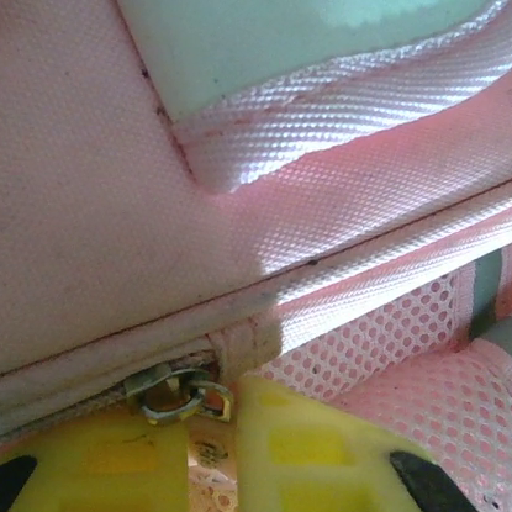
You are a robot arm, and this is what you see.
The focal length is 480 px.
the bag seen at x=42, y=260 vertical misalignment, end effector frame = 3.8 cm up
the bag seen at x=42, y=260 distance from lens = 6.7 cm
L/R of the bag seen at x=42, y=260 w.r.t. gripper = left
